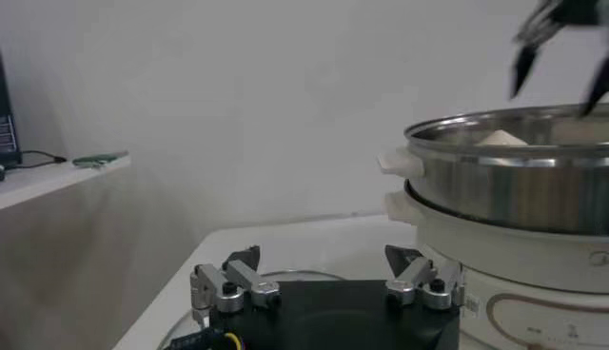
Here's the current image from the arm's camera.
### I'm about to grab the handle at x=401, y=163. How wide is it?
4.4cm

